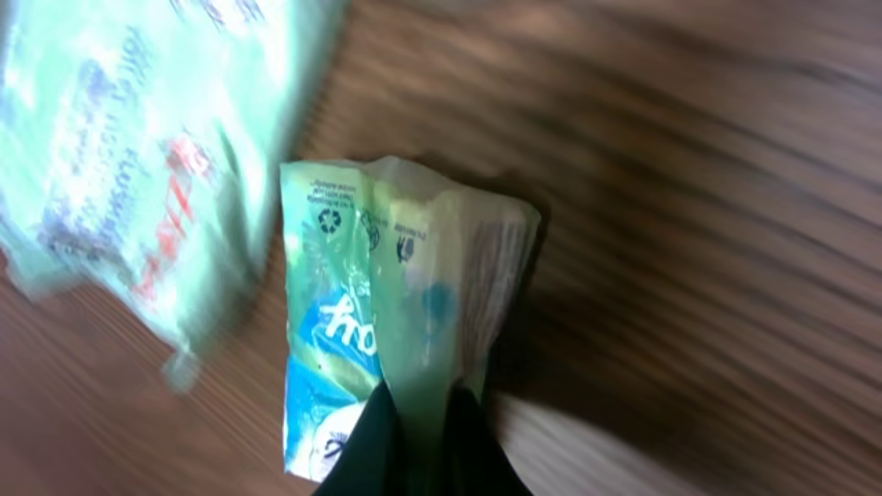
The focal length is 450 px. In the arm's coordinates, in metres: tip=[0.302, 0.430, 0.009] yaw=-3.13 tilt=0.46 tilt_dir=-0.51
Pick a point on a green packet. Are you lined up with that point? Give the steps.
Green packet: pixel (408, 243)
Spot straight below the gripper: (436, 409)
Error right in the image ~ -0.001 m
Error up in the image ~ 0.038 m
Image right, in the arm's axes = (cos(yaw), sin(yaw)) = (cos(-3.13), sin(-3.13)) = (-1.000, -0.012)
Image up, in the arm's axes = (-sin(yaw), cos(yaw)) = (0.012, -1.000)
Move = error right * image right + error up * image up = -0.001 * (-1.000, -0.012) + 0.038 * (0.012, -1.000) = (0.001, -0.038) m
Goal = tip + move = (0.302, 0.430) + (0.001, -0.038) = (0.303, 0.392) m
Length of the move = sqrt(0.001**2 + (-0.038)**2) = 0.038 m
Lined up (within 0.02 m)? 0.038 >= 0.02, so no
